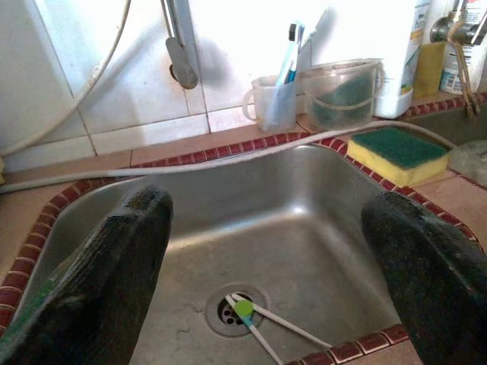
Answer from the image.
Along the camera's viewing axis, the yellow-green sponge located at 401,157 is 35.5 cm out.
Seen from the camera, the drain located at 224,321 lies at a depth of 40.5 cm.
A gripper closing on the yellow-green sponge located at 401,157 needs an opening of about 10.9 cm.
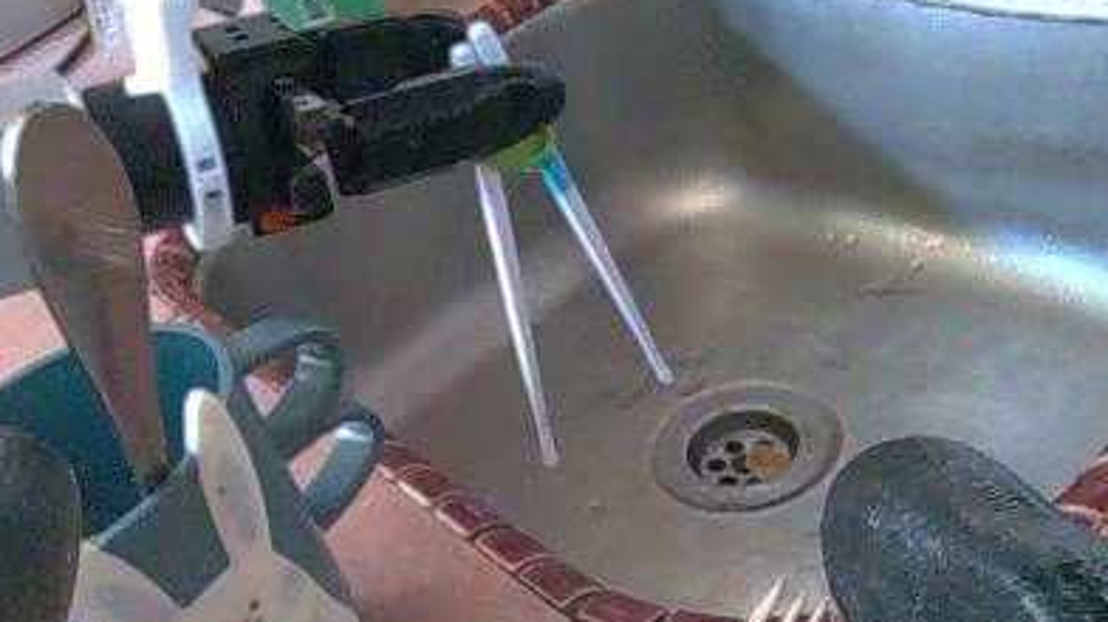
Along the camera's viewing axis, the drain is 53.0 cm out.
Seen from the camera, the metal utensil located at 74,204 lies at a depth of 16.7 cm.
A gripper closing on the drain needs an opening of about 8.3 cm.
